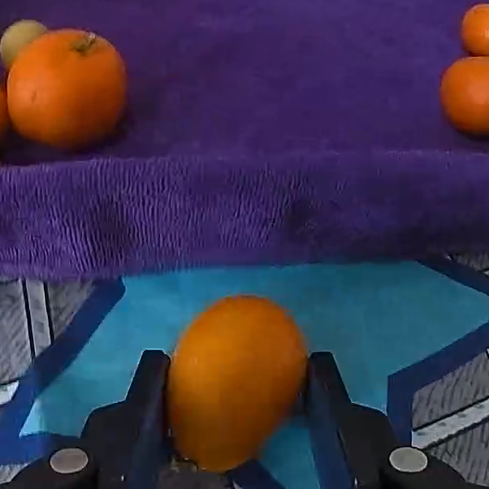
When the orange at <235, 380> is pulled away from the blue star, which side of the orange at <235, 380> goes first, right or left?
left
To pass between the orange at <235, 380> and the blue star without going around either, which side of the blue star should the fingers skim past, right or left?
left
